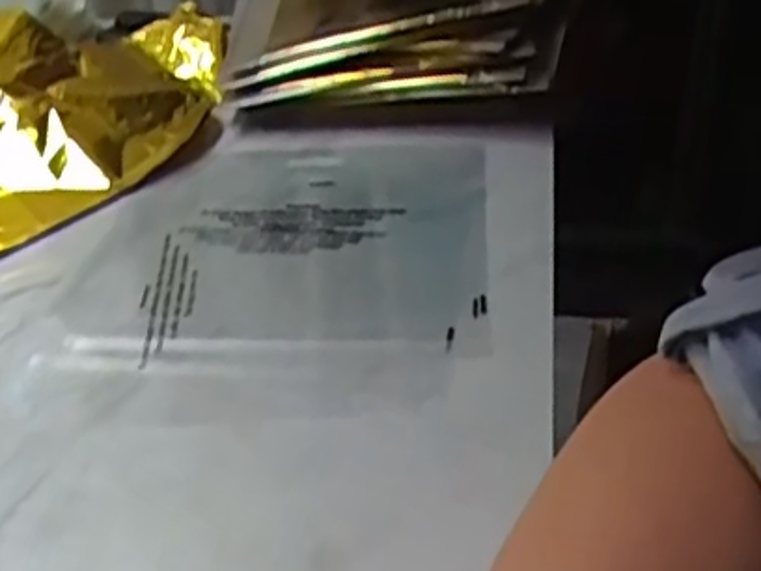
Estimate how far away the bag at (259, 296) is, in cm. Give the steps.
Opposite edges: (32, 358), (488, 349)
Actual span ≈ 24.1 cm
Apparent span = √((488 - 32)² + (358 - 349)²) = 456 px
Focal length ≈ 1040 px
Distance from the camera = focal length · actual span / apparent span = 1040 · 24.1 / 456 = 55.0 cm
